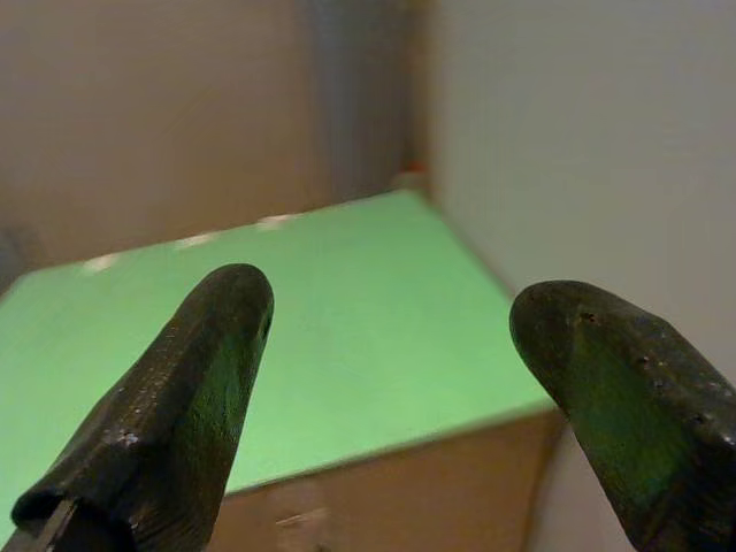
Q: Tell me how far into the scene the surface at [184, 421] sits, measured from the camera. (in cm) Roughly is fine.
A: about 6 cm
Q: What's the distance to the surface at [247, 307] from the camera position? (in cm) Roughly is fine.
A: about 9 cm
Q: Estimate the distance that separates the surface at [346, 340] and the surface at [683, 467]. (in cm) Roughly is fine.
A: about 38 cm
